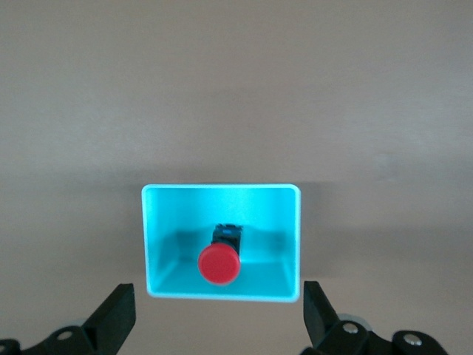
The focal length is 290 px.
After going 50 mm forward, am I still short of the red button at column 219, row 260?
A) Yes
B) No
A
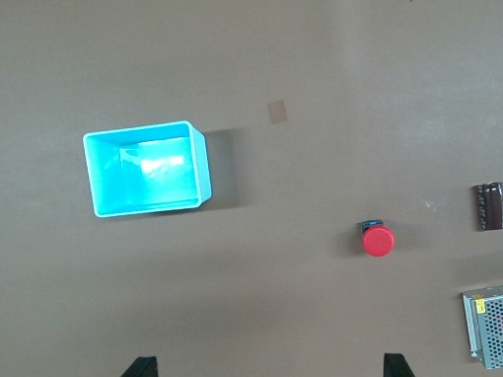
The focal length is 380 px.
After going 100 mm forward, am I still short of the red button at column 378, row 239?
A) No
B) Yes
B
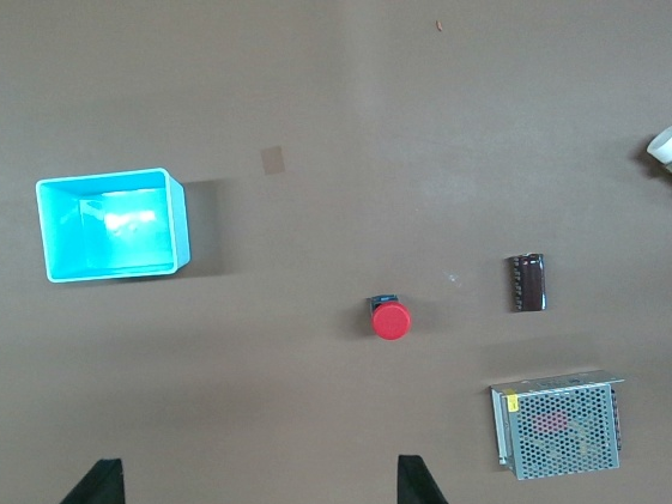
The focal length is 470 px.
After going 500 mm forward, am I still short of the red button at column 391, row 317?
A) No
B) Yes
A
